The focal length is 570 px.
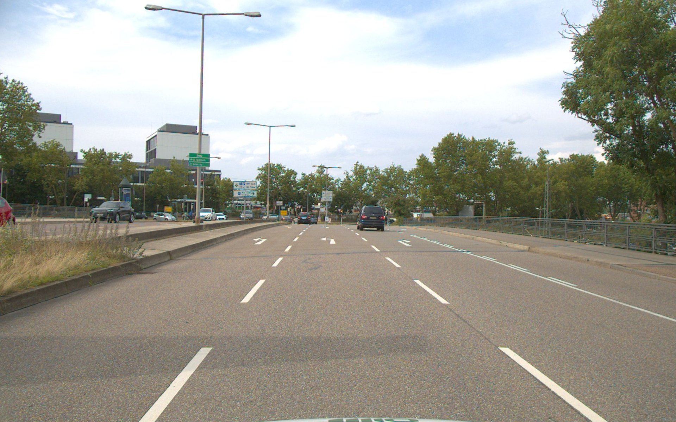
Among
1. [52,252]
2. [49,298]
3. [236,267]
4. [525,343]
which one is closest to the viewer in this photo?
[525,343]

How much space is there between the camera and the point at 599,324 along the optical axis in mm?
8087

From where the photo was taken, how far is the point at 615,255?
755 inches

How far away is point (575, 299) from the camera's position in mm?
10460

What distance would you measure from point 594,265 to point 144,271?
12982mm

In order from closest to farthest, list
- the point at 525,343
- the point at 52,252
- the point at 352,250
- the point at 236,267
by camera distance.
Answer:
1. the point at 525,343
2. the point at 52,252
3. the point at 236,267
4. the point at 352,250

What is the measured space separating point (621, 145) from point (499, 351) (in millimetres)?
17990

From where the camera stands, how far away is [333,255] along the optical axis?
18593 mm

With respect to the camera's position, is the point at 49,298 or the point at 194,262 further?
the point at 194,262

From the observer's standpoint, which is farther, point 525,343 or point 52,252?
point 52,252

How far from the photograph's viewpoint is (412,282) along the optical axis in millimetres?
11909

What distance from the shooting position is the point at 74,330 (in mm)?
7235

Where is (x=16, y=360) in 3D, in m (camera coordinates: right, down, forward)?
(-3.32, 1.49, 5.77)

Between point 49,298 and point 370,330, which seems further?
point 49,298

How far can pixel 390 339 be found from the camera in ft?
22.4

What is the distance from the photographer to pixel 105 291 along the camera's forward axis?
34.5ft

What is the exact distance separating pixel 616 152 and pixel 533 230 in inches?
452

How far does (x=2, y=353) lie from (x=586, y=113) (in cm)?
2076

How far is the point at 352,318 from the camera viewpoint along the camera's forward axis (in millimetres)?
8118

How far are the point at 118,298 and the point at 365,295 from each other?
428cm

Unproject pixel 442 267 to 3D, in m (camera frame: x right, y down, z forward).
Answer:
(2.66, 1.54, 15.36)

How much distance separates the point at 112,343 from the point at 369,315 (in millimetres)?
3497

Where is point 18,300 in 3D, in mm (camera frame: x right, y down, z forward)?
(-4824, 1313, 8438)
